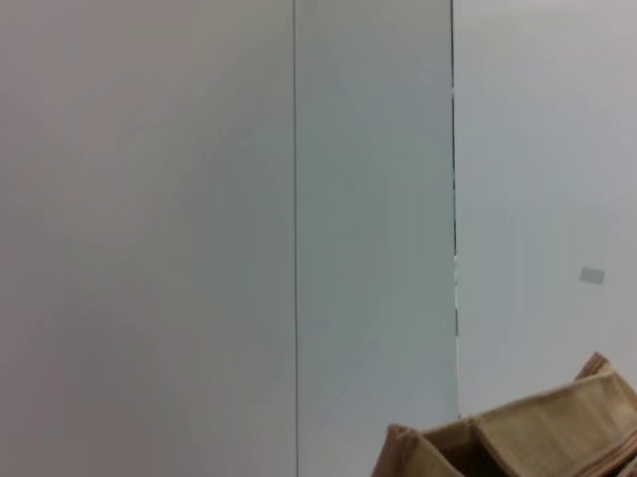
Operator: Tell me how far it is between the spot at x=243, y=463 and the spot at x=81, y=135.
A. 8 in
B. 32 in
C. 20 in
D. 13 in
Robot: D
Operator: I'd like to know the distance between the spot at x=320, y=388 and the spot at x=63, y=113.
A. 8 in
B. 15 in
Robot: B
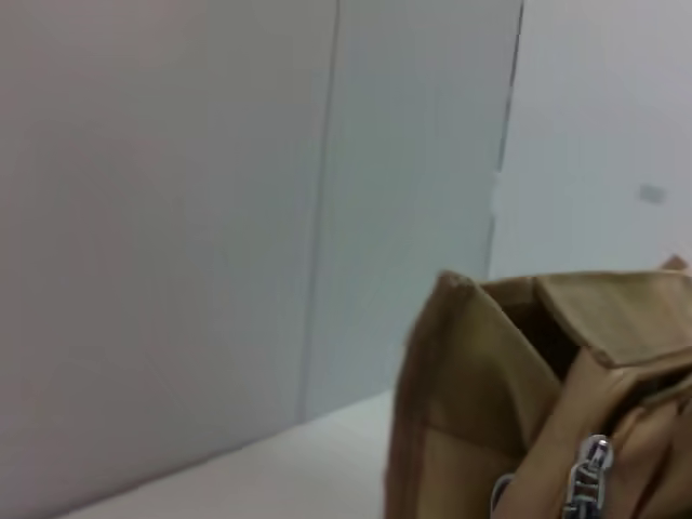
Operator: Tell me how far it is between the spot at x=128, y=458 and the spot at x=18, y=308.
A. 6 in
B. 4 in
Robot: A
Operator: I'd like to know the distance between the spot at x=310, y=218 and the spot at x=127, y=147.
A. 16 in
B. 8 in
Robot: B
